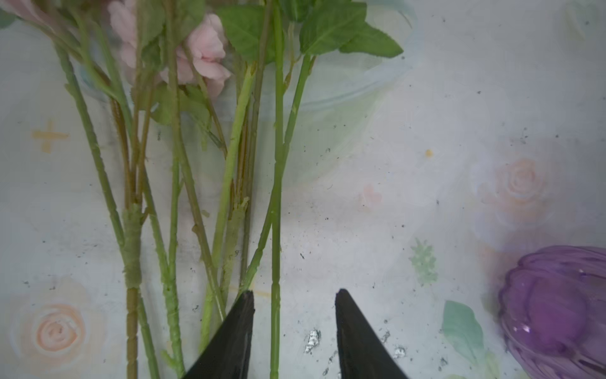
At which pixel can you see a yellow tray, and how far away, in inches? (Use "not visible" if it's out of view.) not visible
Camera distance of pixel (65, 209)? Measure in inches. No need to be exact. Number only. 6
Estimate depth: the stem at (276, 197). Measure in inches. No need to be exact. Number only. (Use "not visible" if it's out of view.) 6
